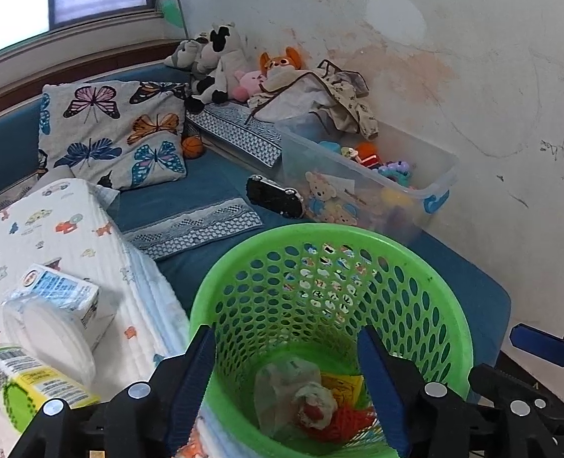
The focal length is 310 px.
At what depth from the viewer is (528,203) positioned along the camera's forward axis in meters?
0.609

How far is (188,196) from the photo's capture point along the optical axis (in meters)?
0.952

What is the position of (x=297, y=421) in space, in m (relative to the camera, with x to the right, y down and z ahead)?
(0.021, 0.261, 0.360)

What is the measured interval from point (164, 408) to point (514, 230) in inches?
34.98

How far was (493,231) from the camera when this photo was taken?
0.713 meters

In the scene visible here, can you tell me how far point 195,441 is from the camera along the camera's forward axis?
17.4 cm

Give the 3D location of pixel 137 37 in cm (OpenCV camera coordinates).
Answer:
(-89.1, -121.3, 149.2)

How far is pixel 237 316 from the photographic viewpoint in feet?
1.133

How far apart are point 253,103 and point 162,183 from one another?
41.3 centimetres

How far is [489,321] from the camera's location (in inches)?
24.41

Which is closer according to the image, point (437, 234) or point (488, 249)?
point (488, 249)

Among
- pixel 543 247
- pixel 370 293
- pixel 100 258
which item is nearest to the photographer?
pixel 100 258

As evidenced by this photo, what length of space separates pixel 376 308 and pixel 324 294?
7.3 cm

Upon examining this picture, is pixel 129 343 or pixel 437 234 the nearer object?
pixel 129 343

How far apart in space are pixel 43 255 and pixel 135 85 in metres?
0.943

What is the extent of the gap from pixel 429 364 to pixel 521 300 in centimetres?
67.5

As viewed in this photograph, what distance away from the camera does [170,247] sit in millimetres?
761

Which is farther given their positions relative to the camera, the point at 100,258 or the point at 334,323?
the point at 334,323

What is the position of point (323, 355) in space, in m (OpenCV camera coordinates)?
(0.070, 0.211, 0.481)

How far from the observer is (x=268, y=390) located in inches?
14.67

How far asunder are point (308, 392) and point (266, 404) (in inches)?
2.33

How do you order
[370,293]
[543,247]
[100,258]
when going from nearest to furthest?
[100,258] → [370,293] → [543,247]

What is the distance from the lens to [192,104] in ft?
3.779
